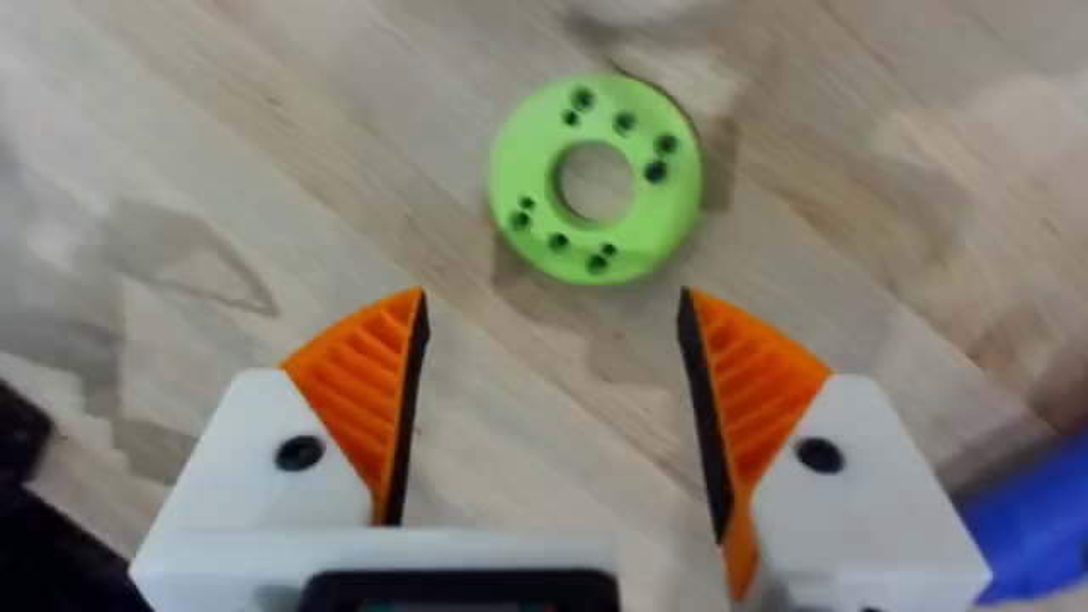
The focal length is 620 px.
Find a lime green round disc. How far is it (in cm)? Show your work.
Pixel: (606, 109)
Opposite edges: (488, 180), (701, 180)
Apparent span = 701 - 488 = 213 px
Actual span ≈ 8.8 cm
Depth = focal length · actual span / apparent span = 620 · 8.8 / 213 = 25.6 cm
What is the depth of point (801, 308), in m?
0.28
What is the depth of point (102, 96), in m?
0.31
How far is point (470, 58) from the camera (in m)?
0.27
